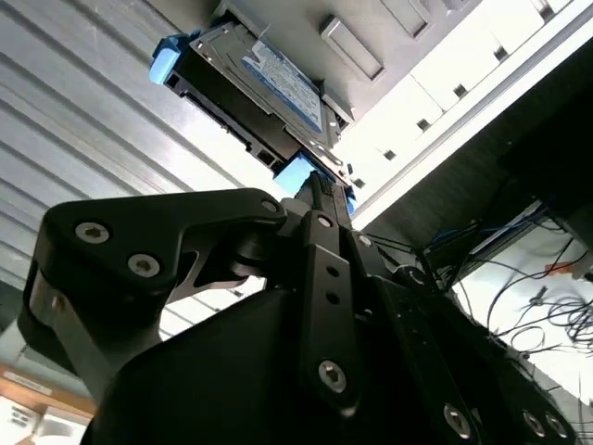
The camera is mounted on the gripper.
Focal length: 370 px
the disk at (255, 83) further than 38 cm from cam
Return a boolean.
False

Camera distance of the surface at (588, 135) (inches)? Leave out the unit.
38.8

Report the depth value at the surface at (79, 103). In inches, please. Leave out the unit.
12.7

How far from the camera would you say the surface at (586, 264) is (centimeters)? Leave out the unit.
126.3

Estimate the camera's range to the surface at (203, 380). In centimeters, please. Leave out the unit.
6.0

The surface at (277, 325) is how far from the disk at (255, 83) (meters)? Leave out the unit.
0.136

